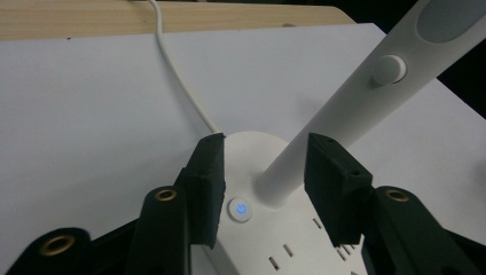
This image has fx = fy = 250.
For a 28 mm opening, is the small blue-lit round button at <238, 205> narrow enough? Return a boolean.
true
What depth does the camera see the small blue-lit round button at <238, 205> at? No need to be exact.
approximately 0.15 m
